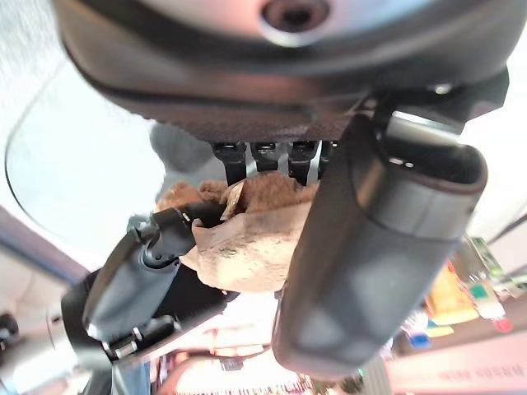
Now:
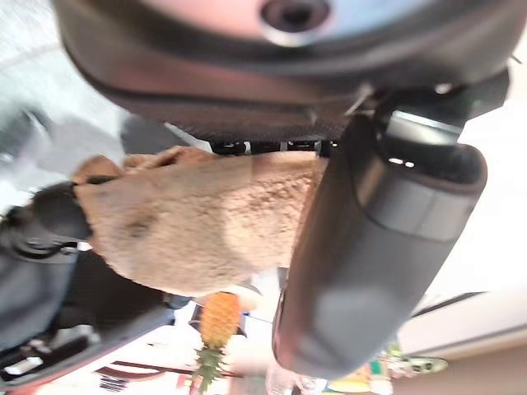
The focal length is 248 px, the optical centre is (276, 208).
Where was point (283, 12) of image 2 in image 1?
on the gripper
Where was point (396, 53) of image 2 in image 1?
on the gripper
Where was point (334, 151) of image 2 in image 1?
on the gripper
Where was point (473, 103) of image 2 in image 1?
on the gripper
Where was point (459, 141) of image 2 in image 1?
on the gripper
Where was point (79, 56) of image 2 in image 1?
on the gripper
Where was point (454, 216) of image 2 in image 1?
on the gripper
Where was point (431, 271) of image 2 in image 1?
on the gripper
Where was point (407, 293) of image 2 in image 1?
on the gripper
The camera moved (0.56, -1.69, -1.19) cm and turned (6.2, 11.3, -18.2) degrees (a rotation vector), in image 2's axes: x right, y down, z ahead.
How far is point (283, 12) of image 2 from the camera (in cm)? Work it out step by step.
Match in image 1: it moves with the camera, so can't triangulate
Depth by eye: about 4.4 cm
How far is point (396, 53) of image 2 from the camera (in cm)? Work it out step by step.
Match in image 1: it moves with the camera, so can't triangulate
Depth by eye: about 4.7 cm
